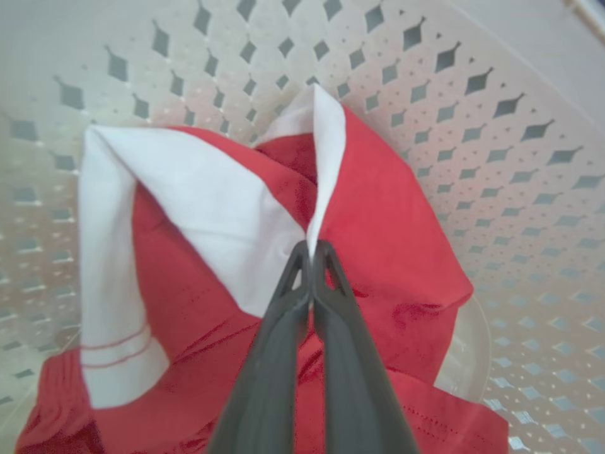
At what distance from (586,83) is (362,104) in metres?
0.077

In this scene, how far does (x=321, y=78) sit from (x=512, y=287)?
0.469 feet

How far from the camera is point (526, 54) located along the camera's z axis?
0.312ft

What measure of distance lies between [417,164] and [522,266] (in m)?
0.074

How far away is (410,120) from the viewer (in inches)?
5.21

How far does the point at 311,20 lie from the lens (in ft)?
0.316

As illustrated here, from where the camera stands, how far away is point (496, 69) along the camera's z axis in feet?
0.336

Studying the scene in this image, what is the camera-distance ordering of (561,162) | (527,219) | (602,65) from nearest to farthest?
1. (602,65)
2. (561,162)
3. (527,219)

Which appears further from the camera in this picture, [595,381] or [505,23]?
[595,381]

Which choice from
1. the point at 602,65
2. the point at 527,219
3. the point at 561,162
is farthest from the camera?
the point at 527,219

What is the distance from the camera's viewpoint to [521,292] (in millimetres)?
153

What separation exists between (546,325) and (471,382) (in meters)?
0.056

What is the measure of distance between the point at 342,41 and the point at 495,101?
0.197 feet

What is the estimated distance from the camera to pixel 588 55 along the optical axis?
0.087 m

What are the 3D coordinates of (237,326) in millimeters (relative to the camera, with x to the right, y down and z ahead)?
(-27, 42, 126)

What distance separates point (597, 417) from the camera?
0.118 metres

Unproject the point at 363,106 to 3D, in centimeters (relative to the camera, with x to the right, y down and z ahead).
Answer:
(2.7, -5.3, 13.3)

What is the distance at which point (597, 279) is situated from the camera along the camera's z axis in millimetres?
121

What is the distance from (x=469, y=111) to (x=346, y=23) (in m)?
0.058

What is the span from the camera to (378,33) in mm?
104

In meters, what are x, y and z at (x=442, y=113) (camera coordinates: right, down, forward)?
(0.057, -0.046, 0.124)

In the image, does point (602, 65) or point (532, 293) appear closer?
point (602, 65)
